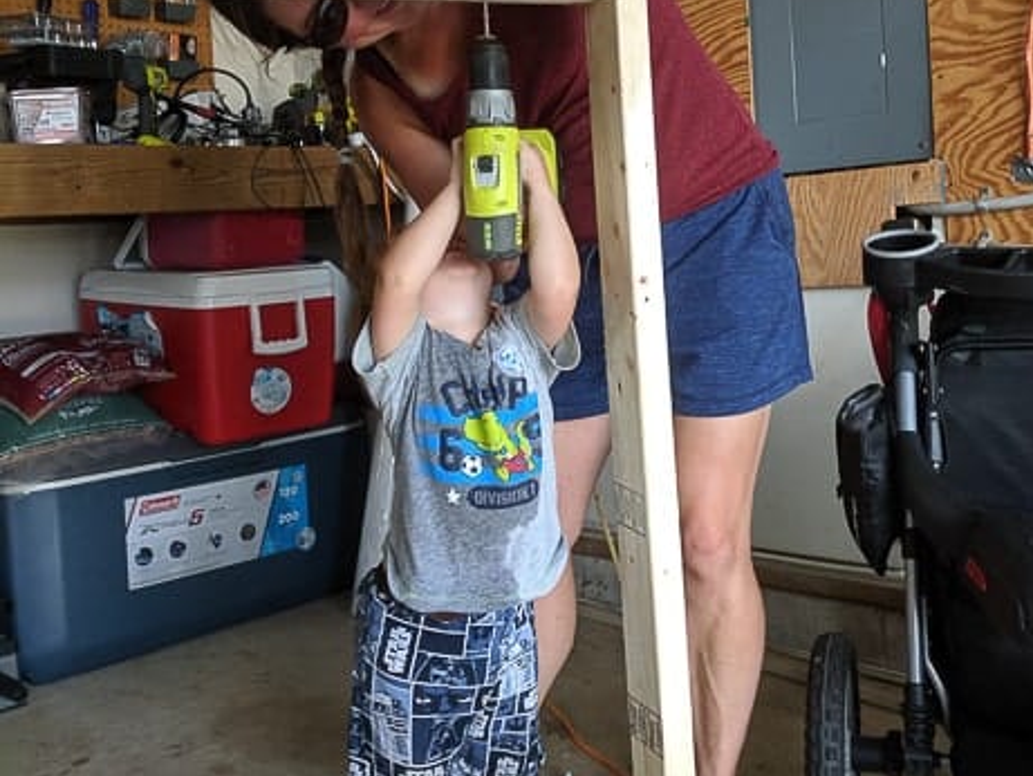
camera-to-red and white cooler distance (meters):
2.83
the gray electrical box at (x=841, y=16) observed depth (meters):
2.56
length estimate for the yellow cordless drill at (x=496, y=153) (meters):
0.28
